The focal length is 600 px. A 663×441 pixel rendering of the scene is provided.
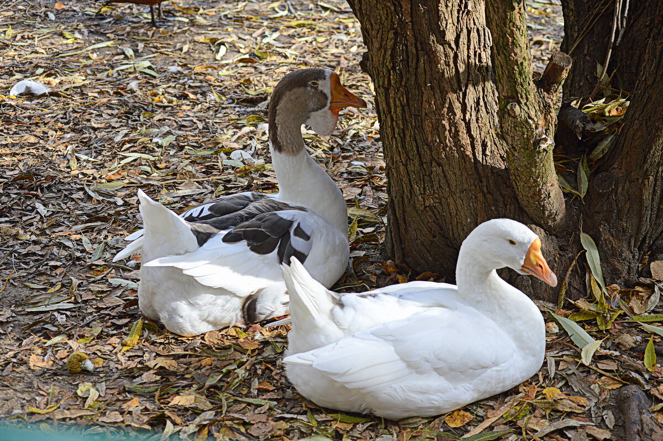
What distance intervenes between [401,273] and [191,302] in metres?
1.28

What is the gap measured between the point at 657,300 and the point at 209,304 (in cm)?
244

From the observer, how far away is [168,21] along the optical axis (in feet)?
24.8

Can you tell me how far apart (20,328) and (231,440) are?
1565 millimetres

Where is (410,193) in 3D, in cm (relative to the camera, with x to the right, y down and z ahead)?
(45, -16, 342)

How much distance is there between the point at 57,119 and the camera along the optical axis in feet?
18.6

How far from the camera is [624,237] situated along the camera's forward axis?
3.28 metres

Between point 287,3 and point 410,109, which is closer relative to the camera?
point 410,109

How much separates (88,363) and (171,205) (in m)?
1.76

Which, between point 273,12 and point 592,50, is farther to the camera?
point 273,12

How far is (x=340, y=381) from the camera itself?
2.55m

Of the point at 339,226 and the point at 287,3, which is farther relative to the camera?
the point at 287,3

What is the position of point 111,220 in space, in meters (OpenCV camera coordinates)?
(-1.63, 0.00, 4.45)

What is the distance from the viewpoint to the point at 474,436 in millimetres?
2633

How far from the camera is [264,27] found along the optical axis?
756 centimetres

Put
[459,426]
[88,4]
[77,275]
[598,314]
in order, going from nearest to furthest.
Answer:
[459,426] → [598,314] → [77,275] → [88,4]

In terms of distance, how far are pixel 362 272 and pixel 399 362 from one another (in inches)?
53.1

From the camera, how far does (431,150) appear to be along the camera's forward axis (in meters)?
3.20

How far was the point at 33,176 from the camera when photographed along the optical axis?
4832 millimetres

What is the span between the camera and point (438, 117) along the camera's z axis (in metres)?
3.09

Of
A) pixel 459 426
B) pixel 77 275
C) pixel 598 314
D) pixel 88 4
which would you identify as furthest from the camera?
pixel 88 4

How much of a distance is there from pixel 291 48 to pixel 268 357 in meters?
4.78

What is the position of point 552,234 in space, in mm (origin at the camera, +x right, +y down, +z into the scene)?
(1209, 74, 3283)
